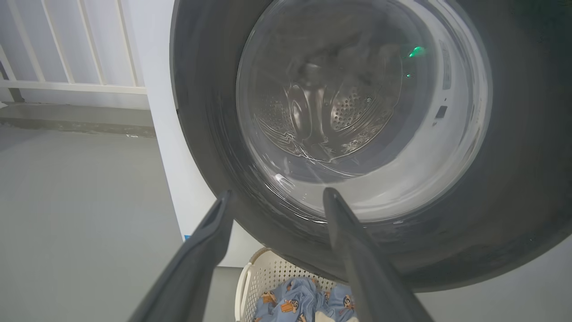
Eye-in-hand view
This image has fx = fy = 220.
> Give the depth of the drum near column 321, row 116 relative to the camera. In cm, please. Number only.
40.6
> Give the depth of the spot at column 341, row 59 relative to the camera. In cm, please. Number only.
35.0
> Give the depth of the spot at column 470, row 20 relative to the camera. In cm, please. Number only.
25.5
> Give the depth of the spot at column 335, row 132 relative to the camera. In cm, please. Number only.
41.8
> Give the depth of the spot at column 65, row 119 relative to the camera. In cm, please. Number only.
114.2
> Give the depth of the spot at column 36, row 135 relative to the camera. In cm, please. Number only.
112.2
